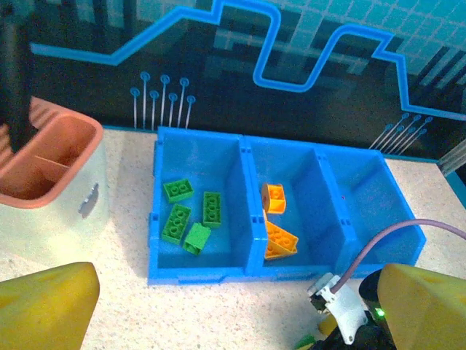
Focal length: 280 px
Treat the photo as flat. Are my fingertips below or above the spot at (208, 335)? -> Above
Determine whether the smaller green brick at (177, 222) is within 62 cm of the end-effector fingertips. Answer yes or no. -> Yes
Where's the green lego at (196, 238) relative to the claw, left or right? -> Left
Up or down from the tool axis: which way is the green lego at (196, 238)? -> Down
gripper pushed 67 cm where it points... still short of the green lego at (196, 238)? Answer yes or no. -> No
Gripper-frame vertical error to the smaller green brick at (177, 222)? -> Down 22.3 cm
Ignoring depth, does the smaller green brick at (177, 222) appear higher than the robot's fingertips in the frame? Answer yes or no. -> Yes
